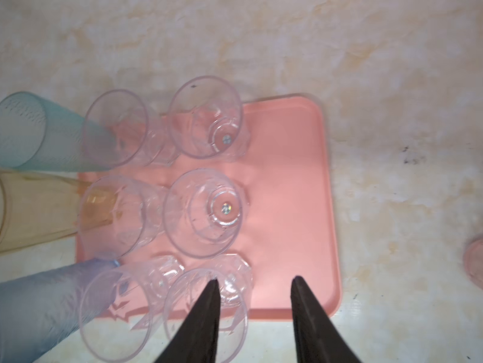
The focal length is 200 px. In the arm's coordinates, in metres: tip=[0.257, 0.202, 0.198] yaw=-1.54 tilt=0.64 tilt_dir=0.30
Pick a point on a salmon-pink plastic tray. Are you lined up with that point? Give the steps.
Salmon-pink plastic tray: at (286, 243)
Where the gripper would land if it went straight down: (279, 232)
Offset right in the picture ≈ 0.009 m
Offset up in the picture ≈ -0.013 m
Picture right, in the arm's axes = (cos(yaw), sin(yaw)) = (cos(-1.54), sin(-1.54)) = (0.031, -1.000)
Picture up, in the arm's axes = (-sin(yaw), cos(yaw)) = (1.000, 0.031)
Move = offset right × picture right + offset up × picture up = 0.009 × (0.031, -1.000) + (-0.013) × (1.000, 0.031) = (-0.013, -0.009) m
New position = tip + move = (0.257, 0.202) + (-0.013, -0.009) = (0.244, 0.193) m
Length of the move = √((-0.013)² + (-0.009)²) = 0.016 m
Lined up (within 0.02 m)? 0.016 < 0.02, so yes
